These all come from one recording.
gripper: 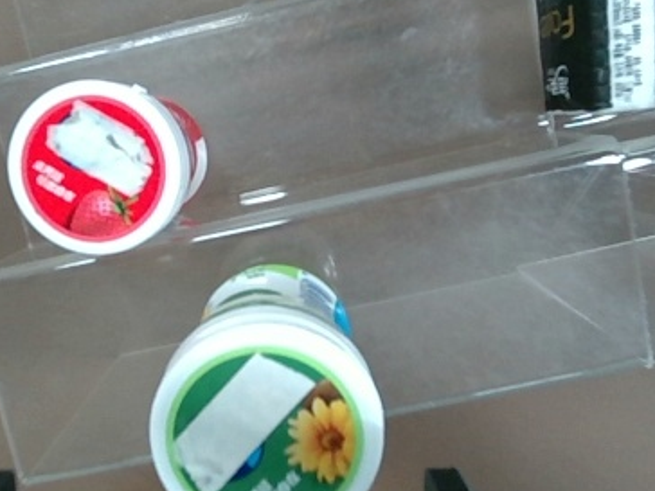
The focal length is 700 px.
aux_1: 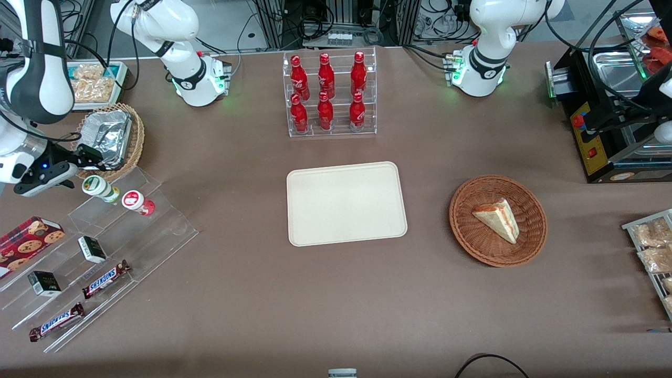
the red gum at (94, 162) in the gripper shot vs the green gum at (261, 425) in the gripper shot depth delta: 5.0 cm.
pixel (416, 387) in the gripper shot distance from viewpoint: 24.9 cm.
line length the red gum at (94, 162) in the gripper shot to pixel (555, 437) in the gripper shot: 32.1 cm.
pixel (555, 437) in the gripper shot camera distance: 41.4 cm.
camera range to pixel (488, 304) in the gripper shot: 24.6 cm.
